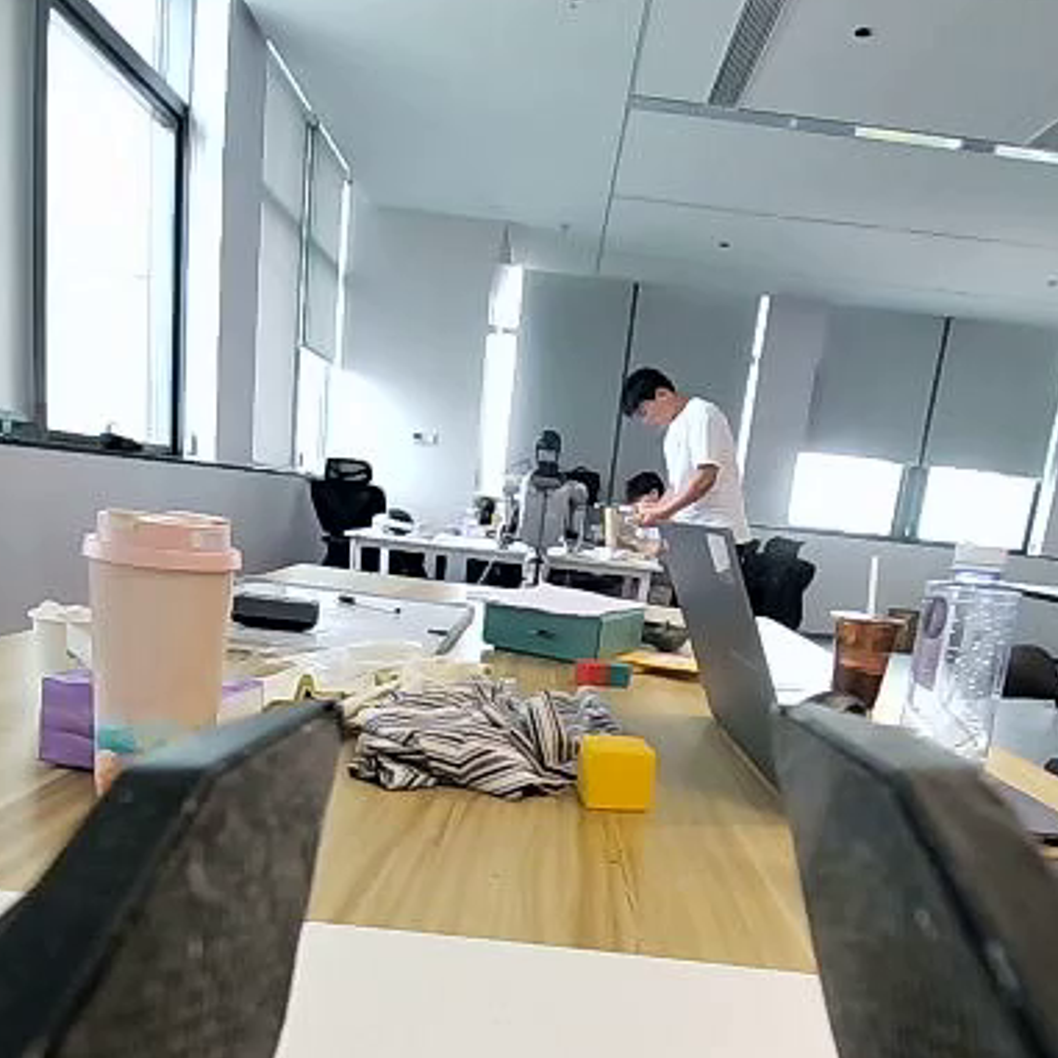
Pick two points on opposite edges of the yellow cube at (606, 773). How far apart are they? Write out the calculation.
Physical size ≈ 5.1 cm
Edge pixels: (578, 773), (653, 773)
Apparent size = 653 - 578 = 75 px
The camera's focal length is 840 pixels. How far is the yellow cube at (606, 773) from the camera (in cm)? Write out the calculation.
Depth = focal length × physical size / apparent size = 840 × 5.1 / 75 = 57.1 cm
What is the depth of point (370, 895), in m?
0.424
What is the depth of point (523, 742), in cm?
63.8
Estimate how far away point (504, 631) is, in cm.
109.3
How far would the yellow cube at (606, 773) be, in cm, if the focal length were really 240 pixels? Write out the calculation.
Depth = focal length × physical size / apparent size = 240 × 5.1 / 75 = 16.3 cm
